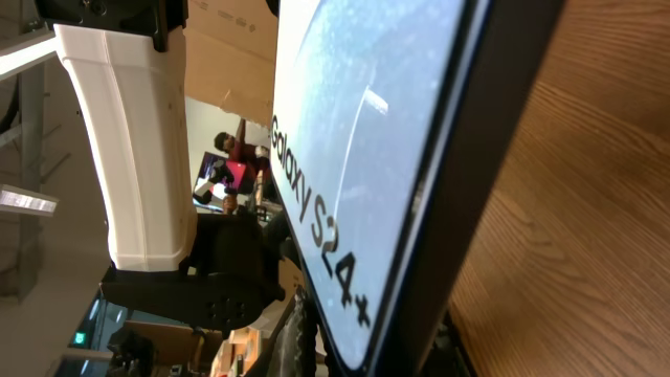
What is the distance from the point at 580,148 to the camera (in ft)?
1.447

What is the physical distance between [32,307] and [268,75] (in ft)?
15.493

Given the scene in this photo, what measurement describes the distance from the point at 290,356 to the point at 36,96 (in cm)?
479.5

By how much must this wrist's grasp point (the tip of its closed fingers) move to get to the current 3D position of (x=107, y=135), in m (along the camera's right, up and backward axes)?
(-0.142, 0.067, -0.119)

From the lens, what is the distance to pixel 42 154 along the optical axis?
3.767 m

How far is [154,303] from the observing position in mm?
288

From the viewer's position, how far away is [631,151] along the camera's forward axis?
38.5 cm

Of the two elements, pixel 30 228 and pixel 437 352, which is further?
pixel 30 228

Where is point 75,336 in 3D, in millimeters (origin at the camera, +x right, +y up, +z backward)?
(-3080, -1801, -4047)

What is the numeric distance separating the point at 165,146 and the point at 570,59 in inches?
22.03

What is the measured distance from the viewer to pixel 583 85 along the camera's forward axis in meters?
0.463

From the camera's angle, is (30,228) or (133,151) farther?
(30,228)

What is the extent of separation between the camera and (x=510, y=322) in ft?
1.501

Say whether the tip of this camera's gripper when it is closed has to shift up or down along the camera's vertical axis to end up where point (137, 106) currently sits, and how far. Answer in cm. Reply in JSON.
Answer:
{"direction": "up", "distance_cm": 8.5}

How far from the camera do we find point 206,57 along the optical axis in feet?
2.575

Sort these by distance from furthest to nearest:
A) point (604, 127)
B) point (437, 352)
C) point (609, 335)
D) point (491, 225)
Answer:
point (491, 225) > point (437, 352) > point (604, 127) > point (609, 335)

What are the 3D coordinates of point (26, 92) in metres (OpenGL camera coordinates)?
(-3.134, 0.968, -3.457)

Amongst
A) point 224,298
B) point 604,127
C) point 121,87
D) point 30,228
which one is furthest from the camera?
point 30,228

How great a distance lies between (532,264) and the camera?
45.4 centimetres

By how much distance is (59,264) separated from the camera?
158.25 inches

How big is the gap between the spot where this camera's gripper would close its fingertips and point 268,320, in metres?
0.261

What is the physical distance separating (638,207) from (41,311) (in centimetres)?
527.8

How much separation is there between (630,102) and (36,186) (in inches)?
195.94

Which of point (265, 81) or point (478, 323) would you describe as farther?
point (265, 81)

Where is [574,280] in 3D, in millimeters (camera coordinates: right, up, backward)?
(287, -110, -399)

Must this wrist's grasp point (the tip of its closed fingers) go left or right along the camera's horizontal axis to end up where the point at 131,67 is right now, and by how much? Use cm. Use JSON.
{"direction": "left", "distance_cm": 10.8}

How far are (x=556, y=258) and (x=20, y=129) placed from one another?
4698 mm
